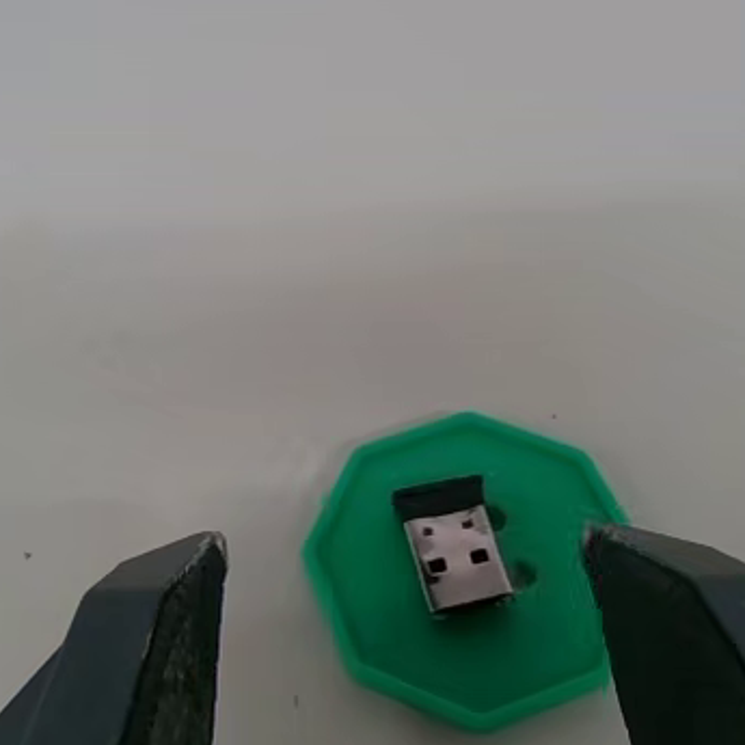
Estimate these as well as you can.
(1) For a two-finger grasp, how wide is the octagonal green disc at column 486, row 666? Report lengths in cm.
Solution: 5 cm
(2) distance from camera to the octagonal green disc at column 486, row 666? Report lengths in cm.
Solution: 12 cm
